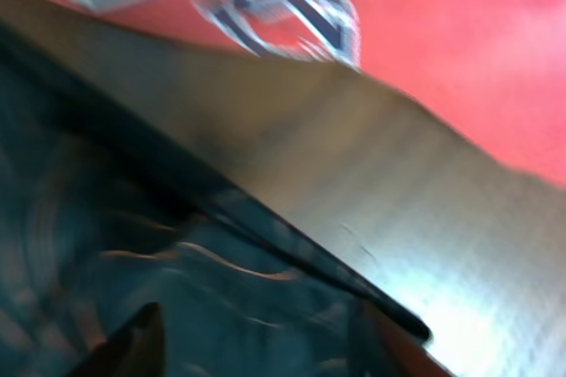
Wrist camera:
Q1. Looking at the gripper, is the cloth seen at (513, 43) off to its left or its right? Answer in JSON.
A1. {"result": "right"}

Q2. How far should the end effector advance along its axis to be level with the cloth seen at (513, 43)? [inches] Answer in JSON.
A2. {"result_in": 2.9}

